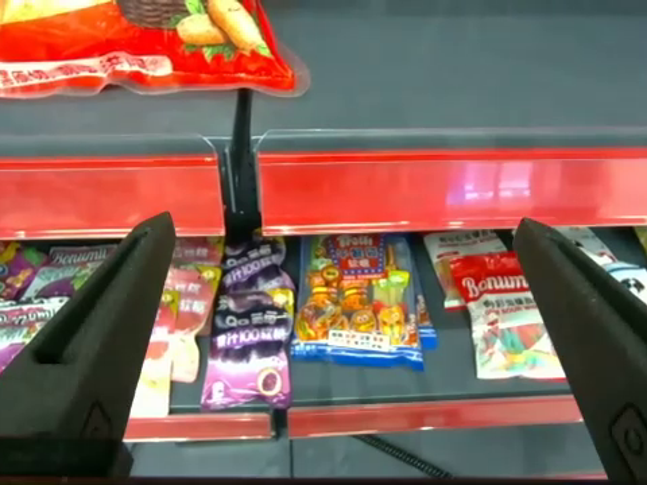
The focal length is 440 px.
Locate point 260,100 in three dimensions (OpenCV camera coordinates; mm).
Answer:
(-33, -74, 229)

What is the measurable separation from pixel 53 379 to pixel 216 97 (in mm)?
185

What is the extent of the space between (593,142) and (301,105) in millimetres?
148

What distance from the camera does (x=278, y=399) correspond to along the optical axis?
464 mm

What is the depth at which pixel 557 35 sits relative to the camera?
0.915 ft

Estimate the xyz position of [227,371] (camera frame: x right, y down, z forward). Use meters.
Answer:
(-0.104, 0.139, 0.473)

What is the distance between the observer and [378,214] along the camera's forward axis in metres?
0.221

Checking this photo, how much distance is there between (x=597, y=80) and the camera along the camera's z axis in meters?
0.250

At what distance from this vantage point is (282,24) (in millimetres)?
281

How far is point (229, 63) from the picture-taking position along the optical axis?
228mm

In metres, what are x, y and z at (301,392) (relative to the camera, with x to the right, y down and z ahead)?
(-0.024, 0.160, 0.465)

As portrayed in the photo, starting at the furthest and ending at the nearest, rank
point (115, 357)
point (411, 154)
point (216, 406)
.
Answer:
point (216, 406) > point (411, 154) > point (115, 357)

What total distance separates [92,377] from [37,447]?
0.016 m

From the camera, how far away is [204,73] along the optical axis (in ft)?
0.736

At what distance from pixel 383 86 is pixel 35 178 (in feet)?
0.591

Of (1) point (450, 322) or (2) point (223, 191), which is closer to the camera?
(2) point (223, 191)

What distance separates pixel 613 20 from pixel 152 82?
293 millimetres

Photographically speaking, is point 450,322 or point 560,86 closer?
point 560,86

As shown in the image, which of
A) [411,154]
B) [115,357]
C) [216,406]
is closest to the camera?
[115,357]

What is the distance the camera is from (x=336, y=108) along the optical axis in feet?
0.752

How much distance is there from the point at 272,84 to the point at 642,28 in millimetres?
244

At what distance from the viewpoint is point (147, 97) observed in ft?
0.748

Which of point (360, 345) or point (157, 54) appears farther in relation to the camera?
point (360, 345)
